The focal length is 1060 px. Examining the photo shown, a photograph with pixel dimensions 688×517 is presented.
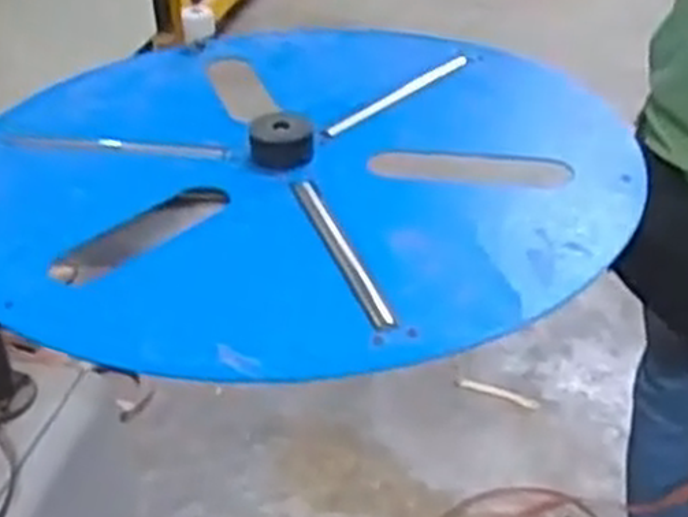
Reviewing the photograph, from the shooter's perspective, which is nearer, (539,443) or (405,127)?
(405,127)

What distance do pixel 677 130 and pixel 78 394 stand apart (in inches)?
30.93

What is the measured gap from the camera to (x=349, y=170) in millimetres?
1115

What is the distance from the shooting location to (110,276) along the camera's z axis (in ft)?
3.248

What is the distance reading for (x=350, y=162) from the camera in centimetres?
113.0

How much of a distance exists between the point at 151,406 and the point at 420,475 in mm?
618

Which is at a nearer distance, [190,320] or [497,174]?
[190,320]

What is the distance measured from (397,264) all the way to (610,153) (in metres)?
0.296

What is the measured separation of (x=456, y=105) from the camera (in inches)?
49.00

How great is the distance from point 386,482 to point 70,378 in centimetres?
88.8

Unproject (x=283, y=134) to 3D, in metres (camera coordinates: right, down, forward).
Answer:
(-0.064, -0.131, 1.139)

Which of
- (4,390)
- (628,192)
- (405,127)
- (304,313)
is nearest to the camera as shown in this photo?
(304,313)

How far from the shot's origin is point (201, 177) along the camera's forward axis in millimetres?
1123

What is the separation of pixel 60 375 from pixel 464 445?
1.046m

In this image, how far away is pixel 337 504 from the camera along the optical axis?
6.717 ft

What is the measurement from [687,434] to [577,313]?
109.7cm

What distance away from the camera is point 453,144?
1.164 m

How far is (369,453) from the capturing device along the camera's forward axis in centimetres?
207.0

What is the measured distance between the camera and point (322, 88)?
4.313 ft

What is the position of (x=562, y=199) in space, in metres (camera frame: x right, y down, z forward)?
(0.213, -0.058, 1.060)

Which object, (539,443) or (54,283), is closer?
(54,283)

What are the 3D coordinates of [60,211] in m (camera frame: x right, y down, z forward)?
(-0.284, -0.048, 1.058)

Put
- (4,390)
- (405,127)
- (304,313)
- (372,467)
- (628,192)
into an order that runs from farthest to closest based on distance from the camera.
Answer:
(372,467) > (4,390) > (405,127) > (628,192) > (304,313)
